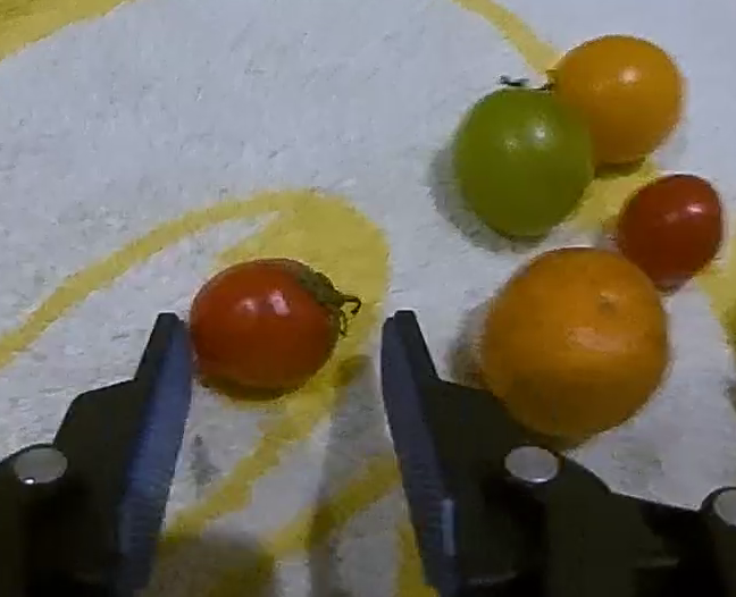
<question>Distance of the small red tomato located at [671, 226] from camera < 9 centimetres?</question>
<answer>nope</answer>
<question>Point [226, 198] is how far from the camera? [centimeters] Tell me briefly.</question>
<answer>Maybe 15.6 centimetres.</answer>
<question>What's the 3D distance the yellow-orange tomato located at [619, 97] to the small red tomato located at [671, 226]? [centimeters] Tell me briefly.</question>
<answer>Looks like 3.9 centimetres.</answer>
<question>Quick one: the green tomato located at [523, 159] or point [451, 524], which is farther out from the camera? Tell me briefly.</question>
<answer>The green tomato located at [523, 159], by depth.</answer>
<question>Depth to the yellow-orange tomato located at [619, 97], please. [centimeters] Answer in a sentence.</question>
<answer>The camera is 16.9 centimetres from the yellow-orange tomato located at [619, 97].</answer>
<question>Estimate how far from the lens point [705, 311] is. [centimeters] Answer in a sentence.</question>
<answer>The camera is 17.1 centimetres from point [705, 311].</answer>
<question>Let me know the depth of point [211, 470]. [centimeters] Tell me briefly.</question>
<answer>Close to 12.5 centimetres.</answer>
<question>What is the depth value of point [103, 521]? [centimeters] Answer in a sentence.</question>
<answer>The camera is 7.5 centimetres from point [103, 521].</answer>
